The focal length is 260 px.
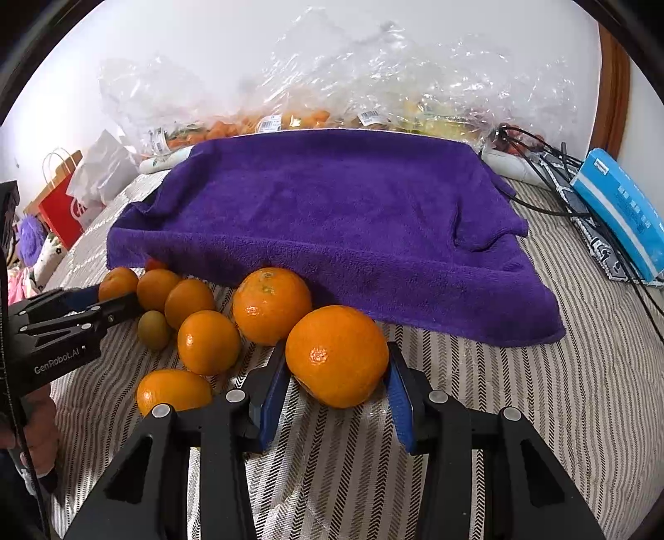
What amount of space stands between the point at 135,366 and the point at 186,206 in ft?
0.609

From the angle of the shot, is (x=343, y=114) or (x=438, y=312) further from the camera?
(x=343, y=114)

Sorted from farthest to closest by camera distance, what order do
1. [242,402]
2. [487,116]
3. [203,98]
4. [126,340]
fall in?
[203,98]
[487,116]
[126,340]
[242,402]

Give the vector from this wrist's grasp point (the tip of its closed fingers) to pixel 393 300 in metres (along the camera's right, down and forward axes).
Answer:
(0.028, -0.027, 0.001)

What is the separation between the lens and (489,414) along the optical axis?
0.068 meters

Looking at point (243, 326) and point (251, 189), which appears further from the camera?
point (251, 189)

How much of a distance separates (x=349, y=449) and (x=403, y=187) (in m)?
0.214

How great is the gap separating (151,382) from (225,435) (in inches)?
2.75

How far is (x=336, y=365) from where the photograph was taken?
0.091 metres

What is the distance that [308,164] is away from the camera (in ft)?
0.881

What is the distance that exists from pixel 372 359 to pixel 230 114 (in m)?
0.494

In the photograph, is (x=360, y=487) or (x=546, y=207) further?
(x=546, y=207)

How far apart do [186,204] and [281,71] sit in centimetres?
27.2

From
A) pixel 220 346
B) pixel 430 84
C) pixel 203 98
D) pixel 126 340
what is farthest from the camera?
pixel 203 98

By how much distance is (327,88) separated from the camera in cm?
31.3

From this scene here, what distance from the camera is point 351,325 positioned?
0.100m

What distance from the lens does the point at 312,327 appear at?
100mm

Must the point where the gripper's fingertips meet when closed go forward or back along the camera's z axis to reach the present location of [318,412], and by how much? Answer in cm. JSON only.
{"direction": "back", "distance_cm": 1.9}

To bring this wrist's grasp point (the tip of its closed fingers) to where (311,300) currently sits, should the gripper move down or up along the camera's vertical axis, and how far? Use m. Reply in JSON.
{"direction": "up", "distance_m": 0.027}

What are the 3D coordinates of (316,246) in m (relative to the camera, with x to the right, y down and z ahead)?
(-0.011, -0.018, 0.128)

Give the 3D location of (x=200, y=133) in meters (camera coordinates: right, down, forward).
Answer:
(-0.256, -0.277, 0.368)

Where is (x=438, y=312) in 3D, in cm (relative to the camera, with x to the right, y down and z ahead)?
(5.3, 1.6, 12.6)

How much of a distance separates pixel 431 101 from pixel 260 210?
261mm

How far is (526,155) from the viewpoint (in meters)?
0.228

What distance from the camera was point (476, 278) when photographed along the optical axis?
10.9 centimetres

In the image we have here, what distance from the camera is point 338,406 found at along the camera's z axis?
9.8cm

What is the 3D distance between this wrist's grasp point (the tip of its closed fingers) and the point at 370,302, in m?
0.031
